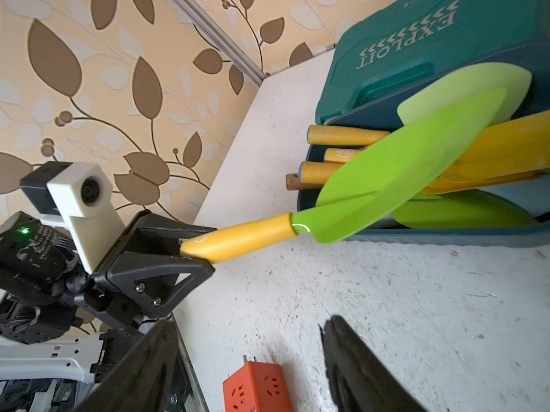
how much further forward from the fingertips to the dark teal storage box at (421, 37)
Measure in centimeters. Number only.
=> 26.8
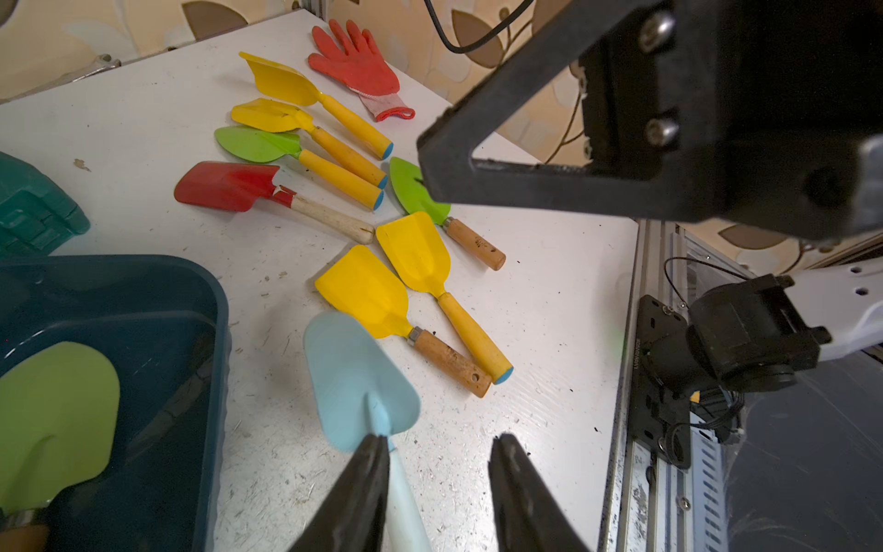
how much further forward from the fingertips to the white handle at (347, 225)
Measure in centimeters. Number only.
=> 26.1
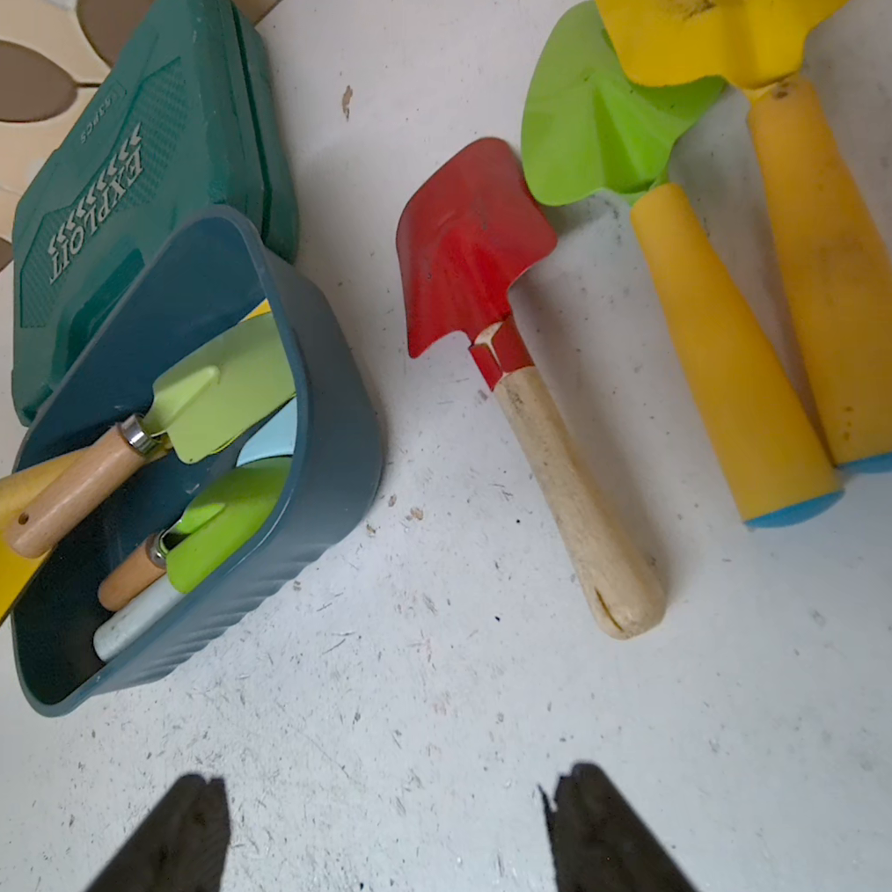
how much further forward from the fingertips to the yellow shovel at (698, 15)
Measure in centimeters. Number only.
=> 16.2
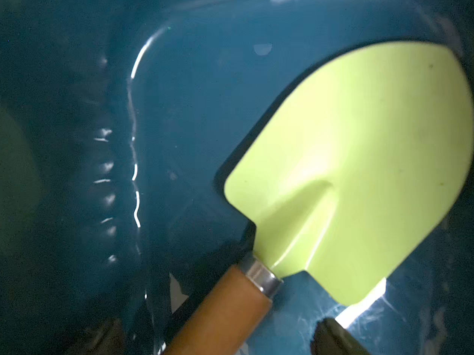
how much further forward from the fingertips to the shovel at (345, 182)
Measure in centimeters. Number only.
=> 2.9
